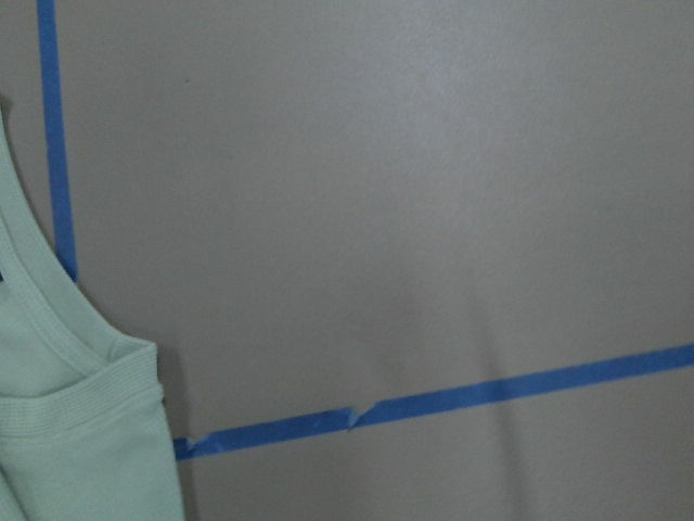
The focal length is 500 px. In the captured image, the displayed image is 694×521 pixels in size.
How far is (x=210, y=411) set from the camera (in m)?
0.233

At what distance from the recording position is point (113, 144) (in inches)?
10.36

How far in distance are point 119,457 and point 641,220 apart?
27.1 cm

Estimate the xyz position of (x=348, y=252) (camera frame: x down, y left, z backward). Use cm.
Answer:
(-0.3, 0.0, -24.6)

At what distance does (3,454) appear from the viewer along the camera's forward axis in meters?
0.233

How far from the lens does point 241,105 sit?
26.5cm

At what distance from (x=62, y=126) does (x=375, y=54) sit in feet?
0.561

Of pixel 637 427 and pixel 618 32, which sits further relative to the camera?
pixel 618 32

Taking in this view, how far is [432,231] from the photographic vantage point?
9.70 inches

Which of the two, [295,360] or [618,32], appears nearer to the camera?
[295,360]

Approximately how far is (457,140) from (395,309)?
3.64 inches

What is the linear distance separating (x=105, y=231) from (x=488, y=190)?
194mm

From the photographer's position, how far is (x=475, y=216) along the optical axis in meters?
0.248

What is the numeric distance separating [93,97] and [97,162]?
0.123 feet

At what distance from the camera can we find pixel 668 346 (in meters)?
0.232

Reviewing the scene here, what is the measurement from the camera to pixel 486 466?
0.735 ft

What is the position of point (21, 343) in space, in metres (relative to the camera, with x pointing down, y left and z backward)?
(0.041, 0.160, -0.244)

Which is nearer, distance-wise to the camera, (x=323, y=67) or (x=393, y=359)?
(x=393, y=359)

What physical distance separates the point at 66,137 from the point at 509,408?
261 mm

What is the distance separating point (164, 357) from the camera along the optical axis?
9.44 inches

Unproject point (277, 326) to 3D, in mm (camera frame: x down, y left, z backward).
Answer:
(32, 34, -241)
